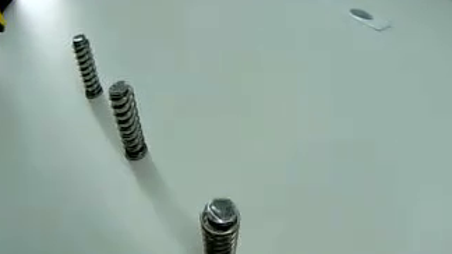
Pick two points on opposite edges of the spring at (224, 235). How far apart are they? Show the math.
Real size ≈ 1.4 cm
Endpoints: (202, 235), (237, 235)
Size in pixels = 237 - 202 = 35 px
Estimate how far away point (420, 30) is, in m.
0.40
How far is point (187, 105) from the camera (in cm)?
23.7
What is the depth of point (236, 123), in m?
0.22
